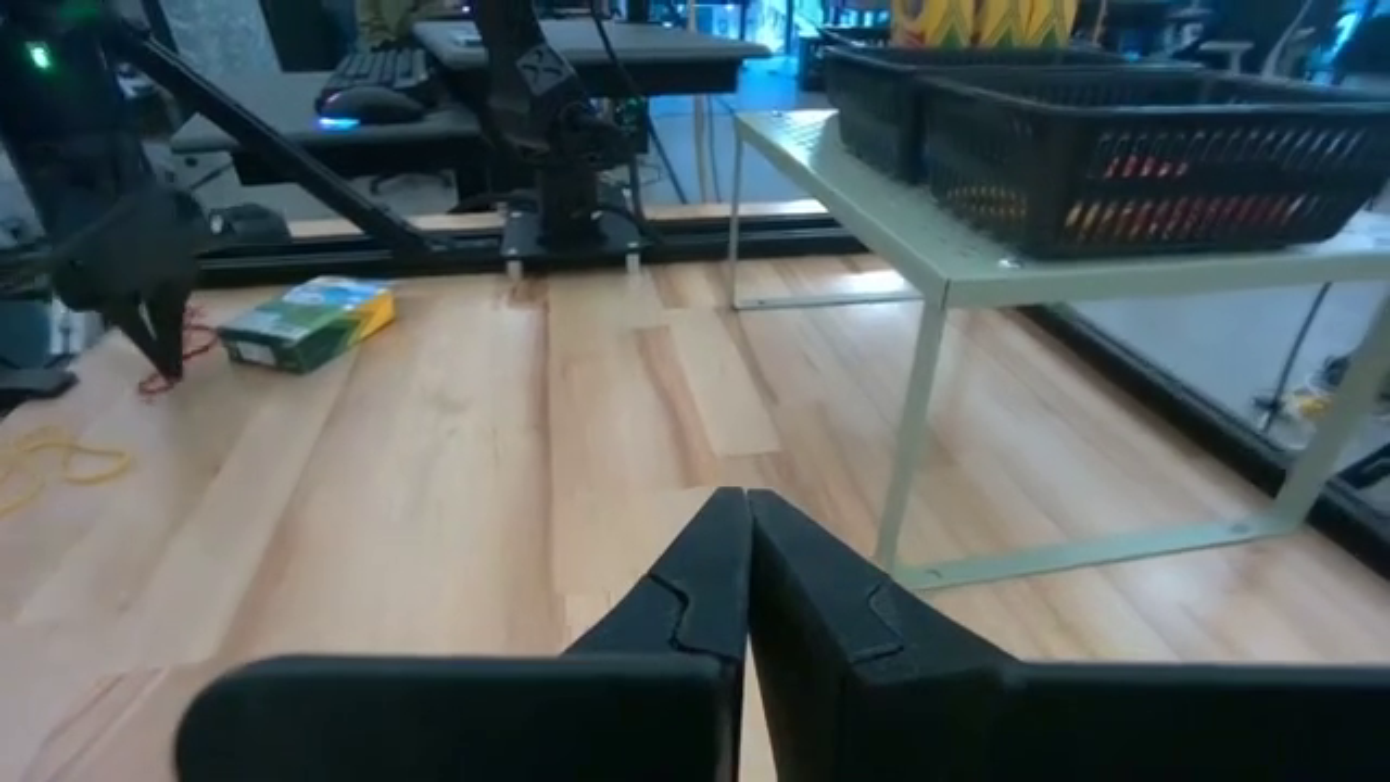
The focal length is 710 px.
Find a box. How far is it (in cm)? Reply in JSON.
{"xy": [287, 335], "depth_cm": 47.5}
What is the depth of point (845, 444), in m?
0.423
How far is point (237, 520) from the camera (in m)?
0.357
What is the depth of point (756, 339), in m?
0.536
